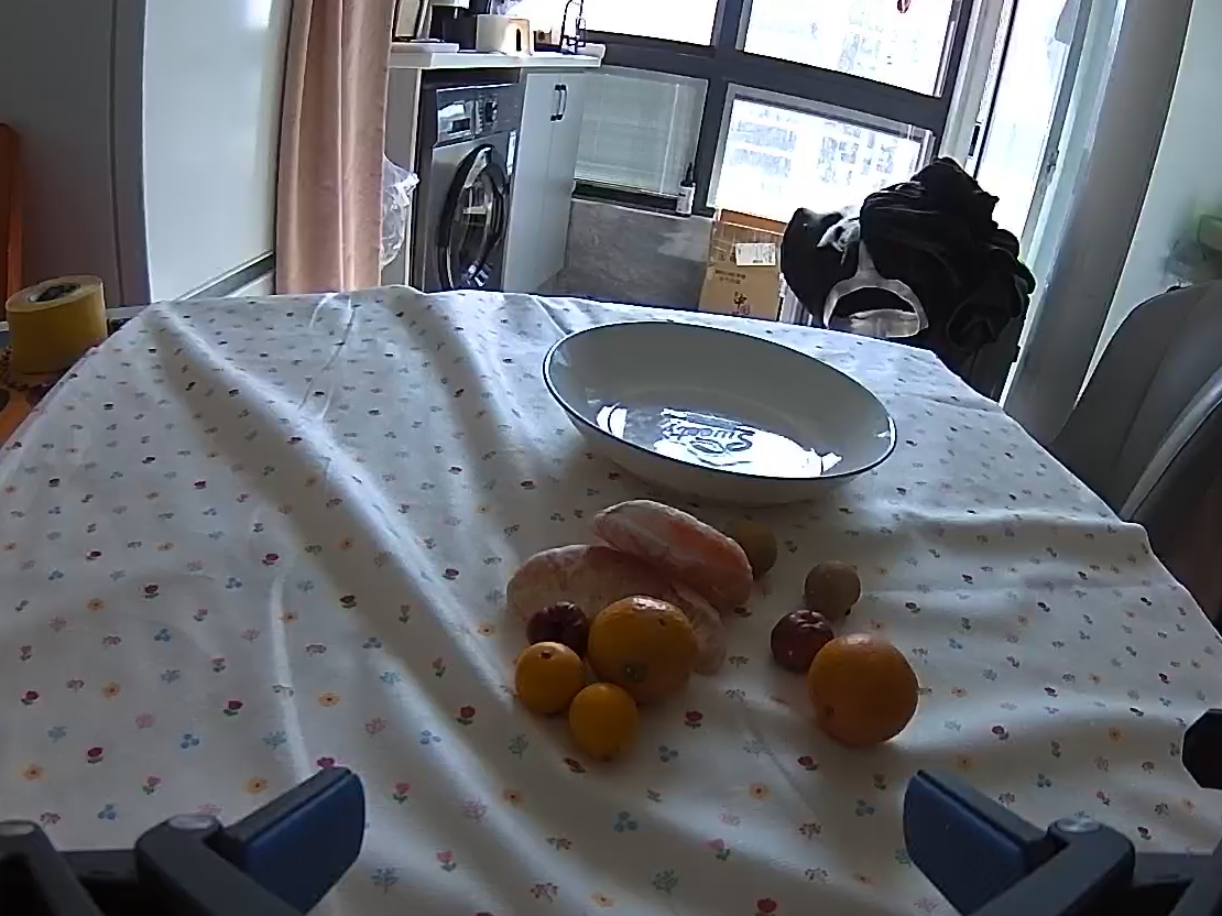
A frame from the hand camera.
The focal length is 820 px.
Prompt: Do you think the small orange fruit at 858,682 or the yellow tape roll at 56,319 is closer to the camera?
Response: The small orange fruit

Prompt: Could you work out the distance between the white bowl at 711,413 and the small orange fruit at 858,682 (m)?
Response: 0.262 metres

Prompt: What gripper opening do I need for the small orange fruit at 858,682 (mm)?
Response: 39 millimetres

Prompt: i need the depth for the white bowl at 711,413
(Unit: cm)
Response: 50.5 centimetres

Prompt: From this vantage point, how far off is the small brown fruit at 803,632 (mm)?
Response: 327 millimetres

